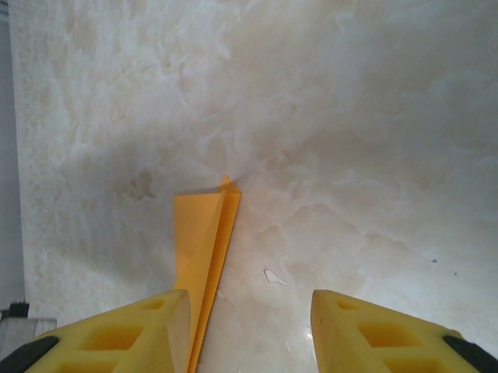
L/R of the small pale scuff at <272, 277> w.r.t. gripper: Right.
the small pale scuff at <272, 277> forward distance from tips along the gripper's axis: 7.3 centimeters.
